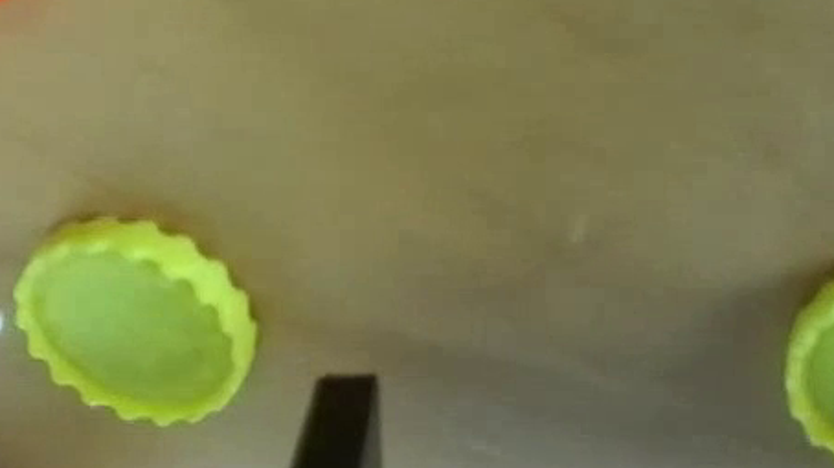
How broad is the yellow disc at (131, 305)? [millimeters] Tell me briefly.
Answer: Around 31 millimeters across.
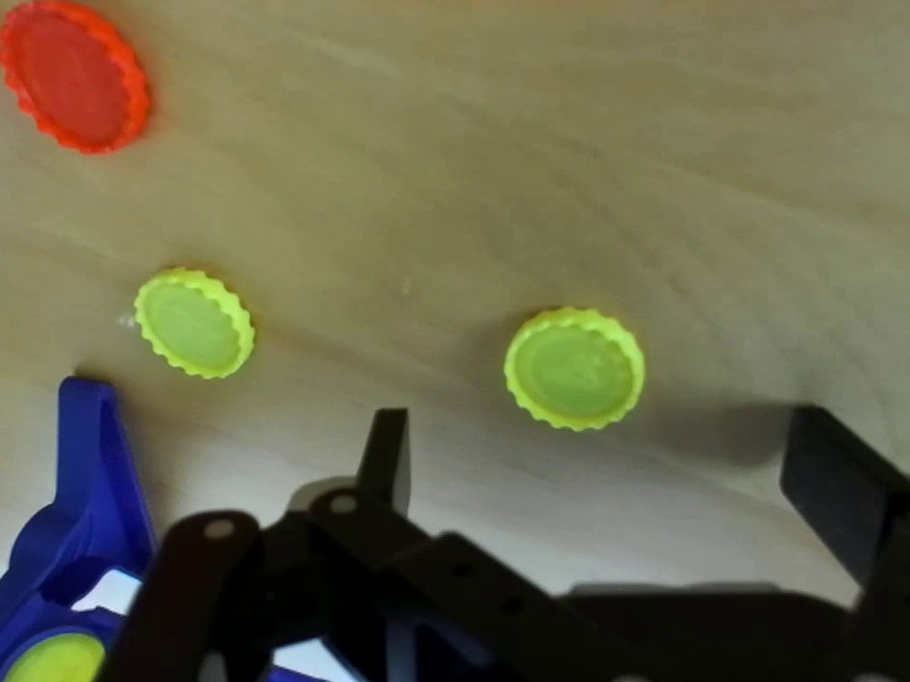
How broad is the yellow token at (575, 361)? [millimeters] Tell me briefly.
Answer: Around 32 millimeters across.
